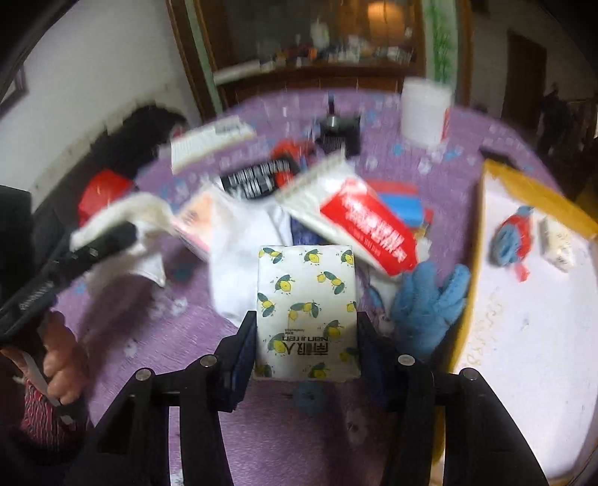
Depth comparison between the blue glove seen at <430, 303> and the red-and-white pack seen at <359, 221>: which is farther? the red-and-white pack
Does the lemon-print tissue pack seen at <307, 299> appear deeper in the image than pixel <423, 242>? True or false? false
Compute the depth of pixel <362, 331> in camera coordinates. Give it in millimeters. approximately 98 mm
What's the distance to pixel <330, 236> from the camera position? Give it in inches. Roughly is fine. approximately 6 in
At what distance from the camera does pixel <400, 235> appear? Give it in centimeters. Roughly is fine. approximately 15 cm
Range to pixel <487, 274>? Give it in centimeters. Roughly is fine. approximately 16 cm
